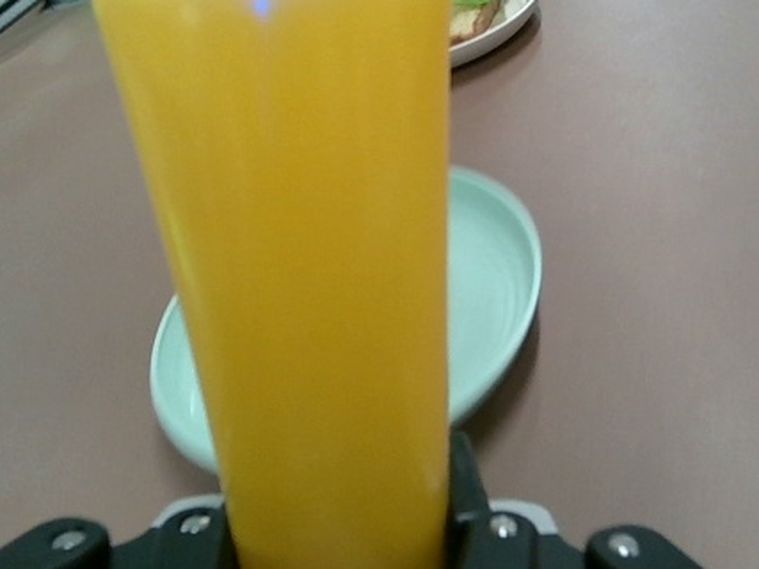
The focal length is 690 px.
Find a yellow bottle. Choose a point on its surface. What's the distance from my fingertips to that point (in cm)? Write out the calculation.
Where the fingertips would meet: pixel (373, 472), depth ~ 16.4 cm
Yellow bottle: pixel (278, 45), depth ~ 6.7 cm
Forward = object depth - fingertip depth = 6.7 - 16.4 = -9.7 cm
Right of the fingertips ~ -0.3 cm
Down from the fingertips ~ -7.7 cm
Distance = sqrt(forward**2 + right**2 + down**2) = sqrt((-9.7)**2 + (-0.3)**2 + (-7.7)**2) = 12.4 cm
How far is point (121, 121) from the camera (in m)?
0.635
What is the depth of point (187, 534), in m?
0.114
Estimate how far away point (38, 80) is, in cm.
79.0
